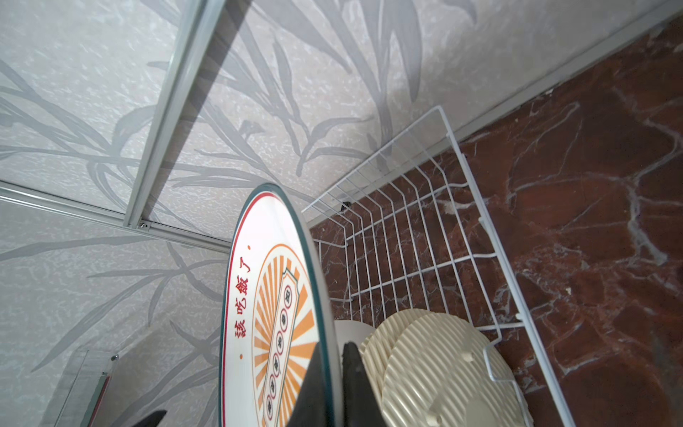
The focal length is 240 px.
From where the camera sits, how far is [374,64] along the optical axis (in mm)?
347

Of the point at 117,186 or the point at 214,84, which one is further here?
the point at 117,186

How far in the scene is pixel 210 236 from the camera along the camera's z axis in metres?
0.81

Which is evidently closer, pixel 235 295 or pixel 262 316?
pixel 262 316

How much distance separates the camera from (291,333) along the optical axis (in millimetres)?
140

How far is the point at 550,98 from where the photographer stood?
1.067ft

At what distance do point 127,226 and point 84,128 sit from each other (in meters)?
0.32

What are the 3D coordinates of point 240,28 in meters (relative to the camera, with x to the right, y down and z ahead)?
(-0.120, -0.223, 0.307)

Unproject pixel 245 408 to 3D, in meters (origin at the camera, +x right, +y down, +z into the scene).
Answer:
(-0.069, 0.140, 0.187)

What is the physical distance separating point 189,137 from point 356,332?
44.0cm

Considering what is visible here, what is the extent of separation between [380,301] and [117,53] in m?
0.53

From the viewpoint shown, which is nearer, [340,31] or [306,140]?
[340,31]

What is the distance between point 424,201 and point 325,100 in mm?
234

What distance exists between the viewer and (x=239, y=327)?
0.21m

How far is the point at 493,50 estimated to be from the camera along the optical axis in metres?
0.33

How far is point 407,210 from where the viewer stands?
44.0 cm

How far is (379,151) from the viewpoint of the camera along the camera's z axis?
475mm
